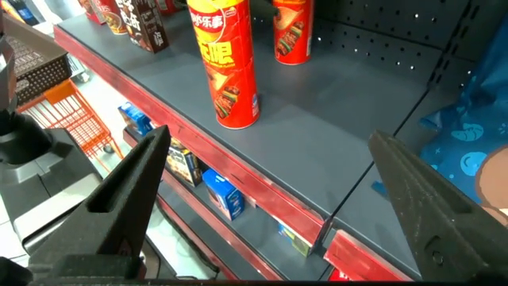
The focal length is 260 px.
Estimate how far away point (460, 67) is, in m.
0.381
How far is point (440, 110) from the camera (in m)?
0.354
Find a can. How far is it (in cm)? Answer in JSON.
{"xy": [294, 21], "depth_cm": 41.8}
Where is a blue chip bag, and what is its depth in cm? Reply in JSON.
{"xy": [466, 151], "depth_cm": 22.8}
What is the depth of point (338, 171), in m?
0.320
